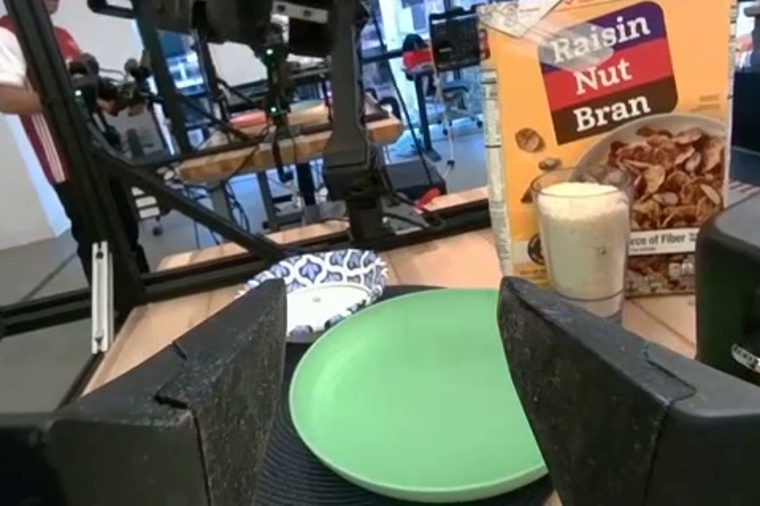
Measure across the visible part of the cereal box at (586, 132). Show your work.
Physical span ~ 22.0 cm
Opposite edges: (486, 135), (728, 128)
Span in pixels = sqrt((728 - 486)**2 + (135 - 128)**2) = 242 px
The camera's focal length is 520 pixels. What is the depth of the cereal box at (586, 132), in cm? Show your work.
Distance from the camera = focal length * physical span / span in pixels = 520 * 22.0 / 242 = 47.3 cm
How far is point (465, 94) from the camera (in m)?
4.713
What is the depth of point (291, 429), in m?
0.443
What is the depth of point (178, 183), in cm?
201.0
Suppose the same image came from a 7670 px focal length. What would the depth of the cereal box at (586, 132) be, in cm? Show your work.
Distance from the camera = focal length * physical span / span in pixels = 7670 * 22.0 / 242 = 697.3 cm
